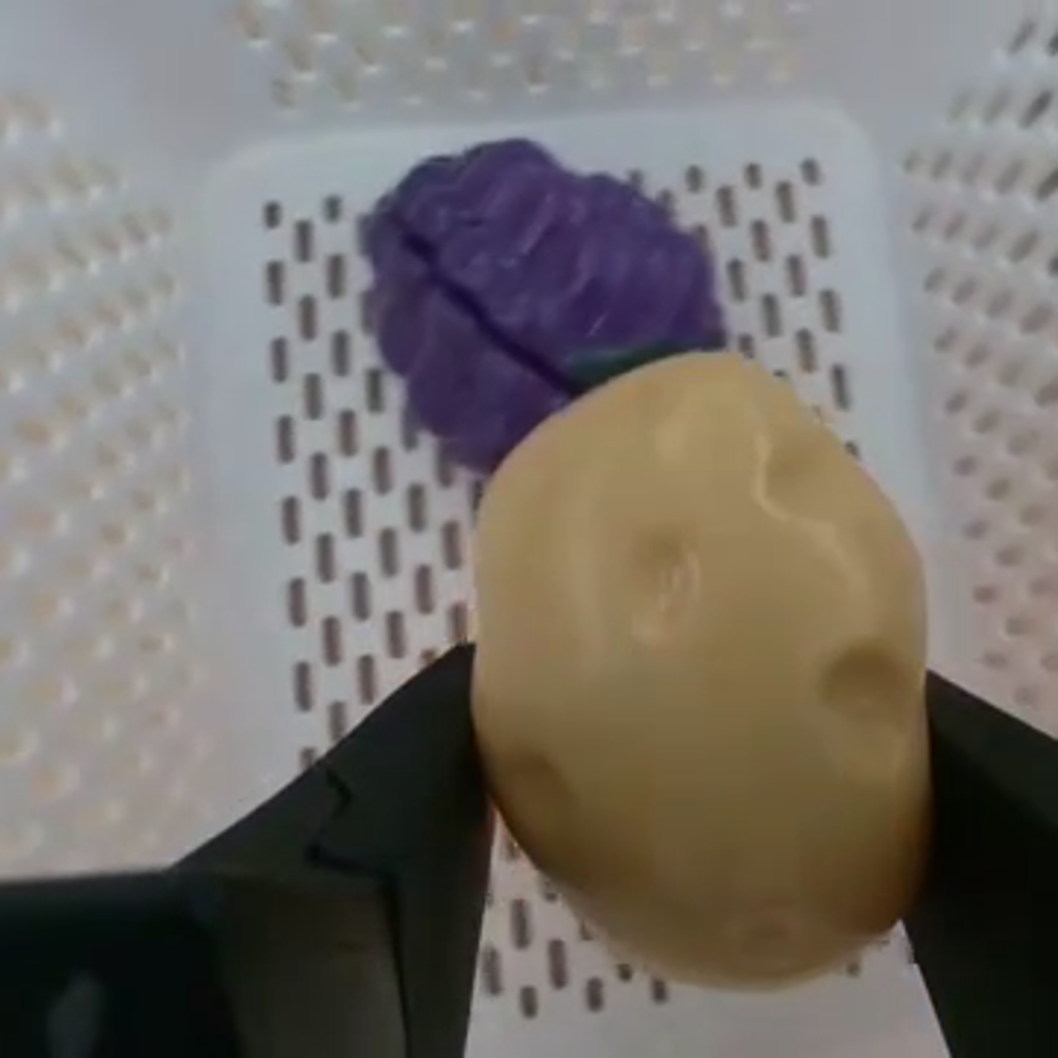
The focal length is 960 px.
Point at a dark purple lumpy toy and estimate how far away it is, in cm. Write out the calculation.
Position in the image: (521, 283)
Endpoints: (384, 356), (665, 203)
Span in pixels = sqrt((665 - 384)^2 + (356 - 203)^2) = 320 px
Actual span: about 4.6 cm
Depth = focal length * actual span / span in pixels = 960 * 4.6 / 320 = 13.8 cm
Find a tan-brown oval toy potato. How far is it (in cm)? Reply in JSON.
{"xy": [703, 683], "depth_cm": 7.8}
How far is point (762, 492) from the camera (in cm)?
8.1
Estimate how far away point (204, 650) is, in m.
0.15
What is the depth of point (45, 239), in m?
0.12
